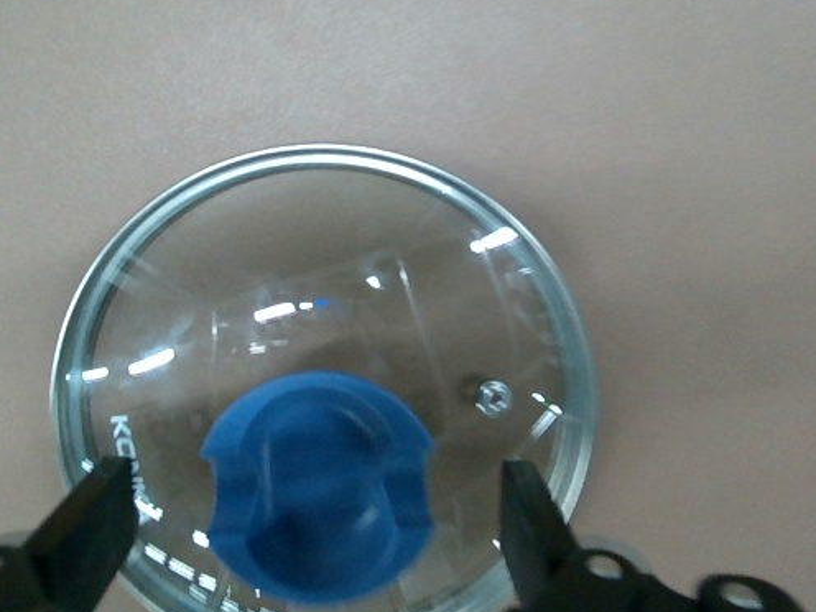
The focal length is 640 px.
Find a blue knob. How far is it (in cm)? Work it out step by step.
Position in the image: (319, 487)
Edges: (214, 487), (426, 487)
Apparent size = 426 − 214 = 212 px
Real size ≈ 5.4 cm
Distance from the camera = focal length × real size / apparent size = 640 × 5.4 / 212 = 16.3 cm
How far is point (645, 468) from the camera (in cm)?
20.9
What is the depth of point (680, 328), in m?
0.20
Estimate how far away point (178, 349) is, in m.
0.20
